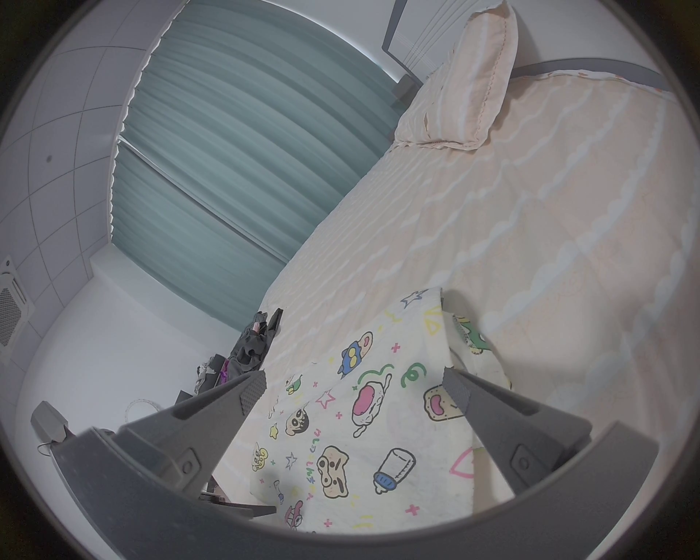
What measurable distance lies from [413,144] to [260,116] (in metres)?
1.239

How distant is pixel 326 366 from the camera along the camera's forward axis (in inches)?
8.79

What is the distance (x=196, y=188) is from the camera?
1318 mm

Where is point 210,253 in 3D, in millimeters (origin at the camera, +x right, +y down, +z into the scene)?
(-1485, -286, 1724)

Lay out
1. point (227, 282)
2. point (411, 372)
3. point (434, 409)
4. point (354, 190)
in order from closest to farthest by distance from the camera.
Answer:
point (434, 409)
point (411, 372)
point (354, 190)
point (227, 282)

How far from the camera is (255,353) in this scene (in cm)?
56.7

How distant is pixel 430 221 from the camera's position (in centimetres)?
26.7

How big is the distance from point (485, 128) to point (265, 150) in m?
1.504

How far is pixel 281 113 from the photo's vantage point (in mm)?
1047

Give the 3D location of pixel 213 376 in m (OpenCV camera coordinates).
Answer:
(-1.717, 1.211, 1.900)

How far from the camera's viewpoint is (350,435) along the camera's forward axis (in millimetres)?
136

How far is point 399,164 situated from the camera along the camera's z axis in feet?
1.967

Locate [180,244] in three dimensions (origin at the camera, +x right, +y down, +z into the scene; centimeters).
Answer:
(-188.7, -40.4, 164.1)

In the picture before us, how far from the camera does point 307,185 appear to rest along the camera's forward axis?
139.1 centimetres

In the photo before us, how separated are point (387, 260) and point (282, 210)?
147.5 centimetres

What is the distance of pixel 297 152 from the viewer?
1232mm

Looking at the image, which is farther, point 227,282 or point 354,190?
point 227,282

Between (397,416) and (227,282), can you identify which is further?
(227,282)

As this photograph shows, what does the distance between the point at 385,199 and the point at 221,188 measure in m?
1.600

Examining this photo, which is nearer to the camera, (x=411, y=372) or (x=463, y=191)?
(x=411, y=372)

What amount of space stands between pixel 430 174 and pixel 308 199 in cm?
129.5

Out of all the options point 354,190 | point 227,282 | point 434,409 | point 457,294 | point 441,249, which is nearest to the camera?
point 434,409

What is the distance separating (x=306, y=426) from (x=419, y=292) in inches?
7.54
